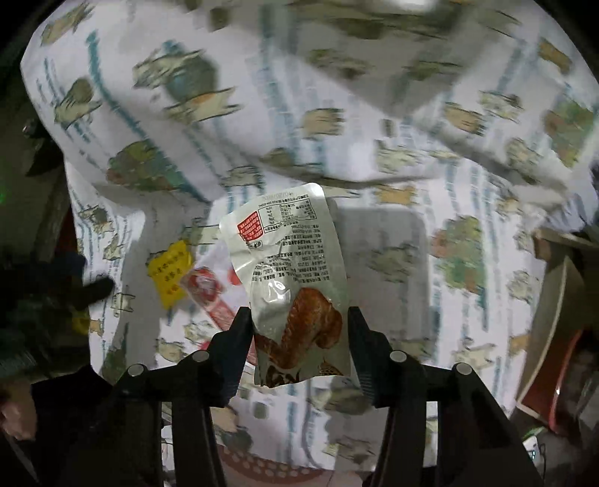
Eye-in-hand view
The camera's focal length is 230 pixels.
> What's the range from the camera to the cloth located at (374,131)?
Approximately 184 millimetres.
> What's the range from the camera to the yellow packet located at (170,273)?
Approximately 228 millimetres.
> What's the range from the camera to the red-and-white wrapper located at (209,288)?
Approximately 215 millimetres.
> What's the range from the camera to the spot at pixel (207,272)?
Approximately 221 millimetres.
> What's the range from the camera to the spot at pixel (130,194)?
Approximately 181 millimetres.
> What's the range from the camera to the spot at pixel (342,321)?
Approximately 115 millimetres.
